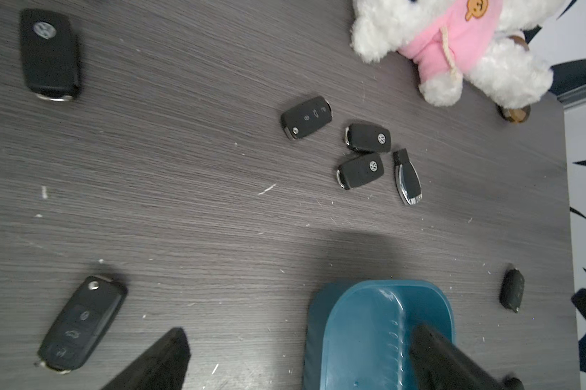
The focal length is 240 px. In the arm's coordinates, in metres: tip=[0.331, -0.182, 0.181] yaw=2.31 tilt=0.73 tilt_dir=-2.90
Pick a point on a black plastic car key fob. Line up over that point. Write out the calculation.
Black plastic car key fob: pixel (49, 49)
Where the gripper would land: (232, 285)
Offset right in the image ≈ -0.157 m
Offset up in the image ≈ 0.184 m
Image right, in the arm's axes = (cos(yaw), sin(yaw)) = (cos(2.31), sin(2.31)) = (-0.674, 0.739)
Image up, in the arm's axes = (-sin(yaw), cos(yaw)) = (-0.739, -0.674)
Move = offset right × image right + offset up × image up = -0.157 × (-0.674, 0.739) + 0.184 × (-0.739, -0.674) = (-0.030, -0.240) m
New position = tip + move = (0.331, -0.182) + (-0.030, -0.240) = (0.301, -0.422) m
Distance to move = √((-0.030)² + (-0.240)²) = 0.242 m
Lined up before the move (within 0.02 m)? 0.242 ≥ 0.02, so no
